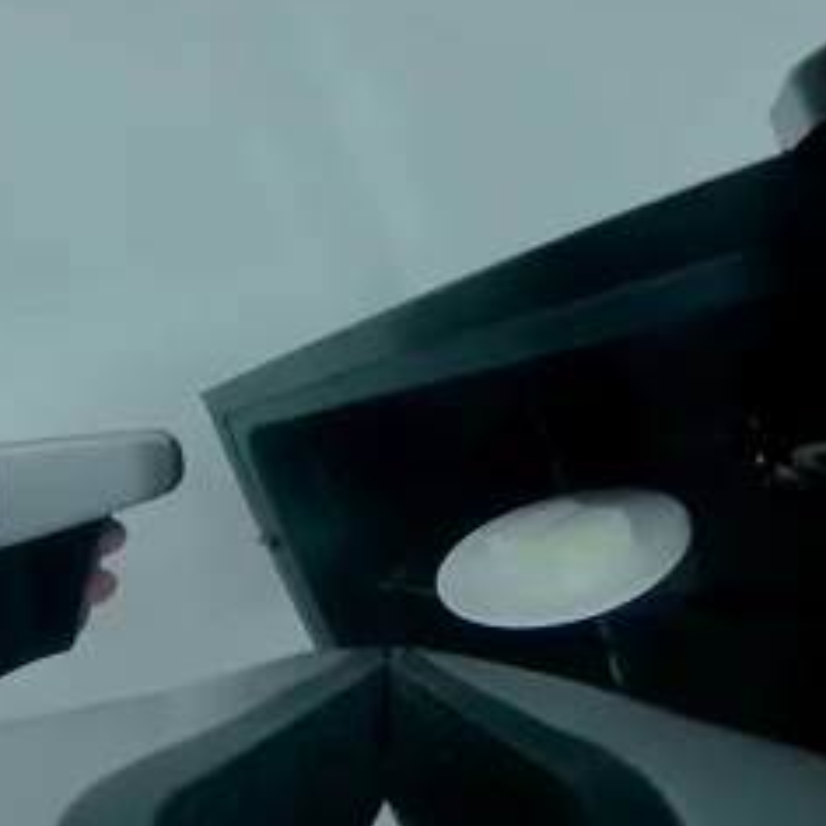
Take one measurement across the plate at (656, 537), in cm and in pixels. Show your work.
Physical size ≈ 14.5 cm
Edges: (440, 588), (690, 532)
Apparent size = √((690 - 440)² + (588 - 532)²) = 256 px
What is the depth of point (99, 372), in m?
0.605
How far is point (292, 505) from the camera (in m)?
0.339
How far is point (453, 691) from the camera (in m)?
0.090
